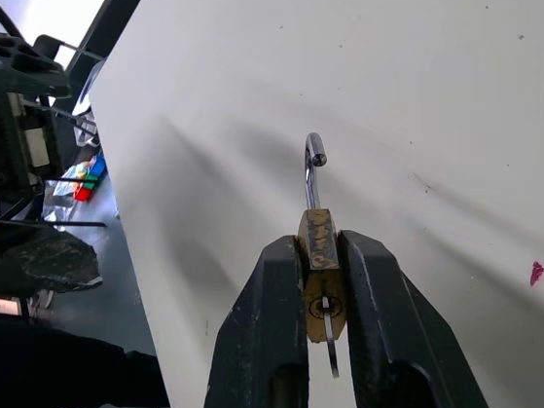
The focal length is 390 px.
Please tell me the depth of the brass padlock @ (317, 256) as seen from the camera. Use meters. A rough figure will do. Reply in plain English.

About 0.09 metres from the camera.

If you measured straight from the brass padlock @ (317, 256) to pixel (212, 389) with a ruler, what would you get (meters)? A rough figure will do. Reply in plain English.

0.04 metres or so.

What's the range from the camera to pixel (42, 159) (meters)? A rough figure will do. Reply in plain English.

Estimated at 0.17 metres.

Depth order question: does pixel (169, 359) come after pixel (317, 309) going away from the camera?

yep

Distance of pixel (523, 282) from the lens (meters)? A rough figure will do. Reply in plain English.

0.11 metres.

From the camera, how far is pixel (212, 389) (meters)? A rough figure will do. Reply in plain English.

Estimated at 0.06 metres.

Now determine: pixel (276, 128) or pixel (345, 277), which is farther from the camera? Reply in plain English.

Pixel (276, 128), by depth.

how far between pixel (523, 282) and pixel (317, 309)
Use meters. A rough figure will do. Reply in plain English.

It's about 0.07 metres.

